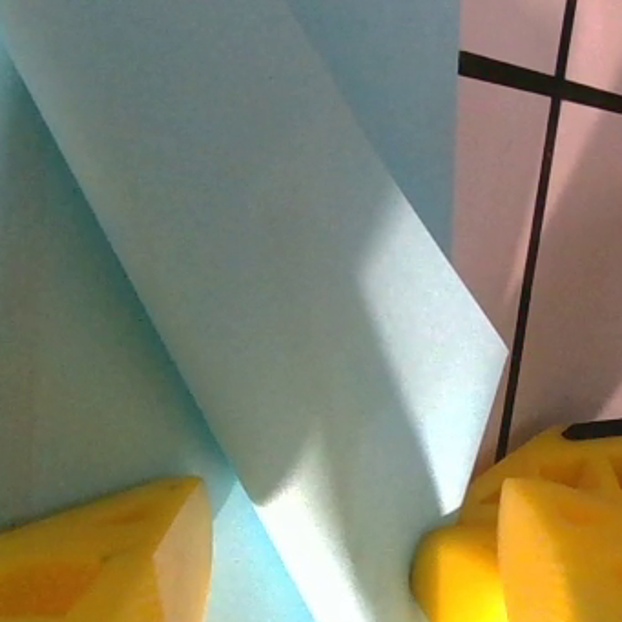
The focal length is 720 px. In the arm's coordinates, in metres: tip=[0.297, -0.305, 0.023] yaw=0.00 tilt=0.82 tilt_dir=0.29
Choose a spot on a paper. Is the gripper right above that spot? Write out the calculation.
Paper: pixel (336, 354)
Spot straight below the gripper: (293, 478)
Gap right in the picture ≈ 0.007 m
Gap up in the picture ≈ 0.017 m
Picture right, in the arm's axes = (cos(yaw), sin(yaw)) = (cos(0.00), sin(0.00)) = (1.000, 0.000)
Picture up, in the arm's axes = (-sin(yaw), cos(yaw)) = (0.000, 1.000)
Move = gap right · picture right + gap up · picture up = 0.007 · (1.000, 0.000) + 0.017 · (0.000, 1.000) = (0.007, 0.017) m
New position = tip + move = (0.297, -0.305) + (0.007, 0.017) = (0.304, -0.288) m
Length of the move = √(0.007² + 0.017²) = 0.018 m
Lined up (within 0.02 m)? 0.018 < 0.02, so yes
